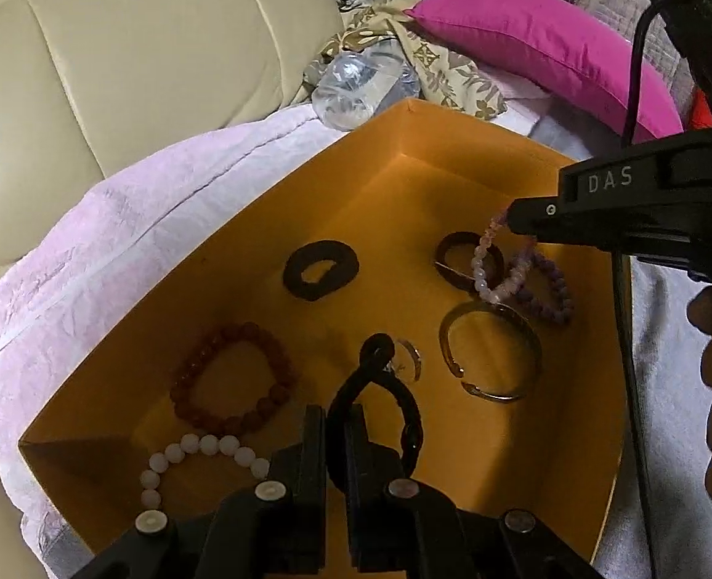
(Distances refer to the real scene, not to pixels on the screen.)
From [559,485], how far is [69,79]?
0.432m

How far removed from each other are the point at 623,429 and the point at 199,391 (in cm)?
19.5

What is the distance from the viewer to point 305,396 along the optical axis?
0.573ft

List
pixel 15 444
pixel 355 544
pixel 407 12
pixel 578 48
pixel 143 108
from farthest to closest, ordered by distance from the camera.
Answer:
pixel 407 12 > pixel 578 48 > pixel 143 108 > pixel 15 444 > pixel 355 544

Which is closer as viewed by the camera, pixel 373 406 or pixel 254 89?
pixel 373 406

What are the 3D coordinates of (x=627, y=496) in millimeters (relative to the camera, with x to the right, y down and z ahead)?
(156, 110, 147)

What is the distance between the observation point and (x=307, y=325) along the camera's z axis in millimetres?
203

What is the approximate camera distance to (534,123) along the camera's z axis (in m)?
0.440

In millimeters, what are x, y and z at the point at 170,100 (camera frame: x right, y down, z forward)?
(-169, -182, 293)

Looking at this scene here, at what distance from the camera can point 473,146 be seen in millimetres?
304

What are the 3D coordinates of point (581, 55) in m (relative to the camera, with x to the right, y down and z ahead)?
(0.262, -0.272, 0.316)

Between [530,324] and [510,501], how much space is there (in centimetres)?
10.8

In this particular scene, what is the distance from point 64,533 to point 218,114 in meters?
0.376

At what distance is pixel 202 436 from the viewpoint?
15.4 cm

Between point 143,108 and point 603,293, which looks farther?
point 143,108

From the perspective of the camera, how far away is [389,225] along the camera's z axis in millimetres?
267

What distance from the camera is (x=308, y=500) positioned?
72 mm

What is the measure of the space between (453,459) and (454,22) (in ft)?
1.568

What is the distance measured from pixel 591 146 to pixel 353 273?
1.353 feet

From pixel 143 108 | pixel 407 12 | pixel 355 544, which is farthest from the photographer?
pixel 407 12

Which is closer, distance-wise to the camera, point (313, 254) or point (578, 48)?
point (313, 254)

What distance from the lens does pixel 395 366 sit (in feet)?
0.625

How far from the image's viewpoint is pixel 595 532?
9.2 cm
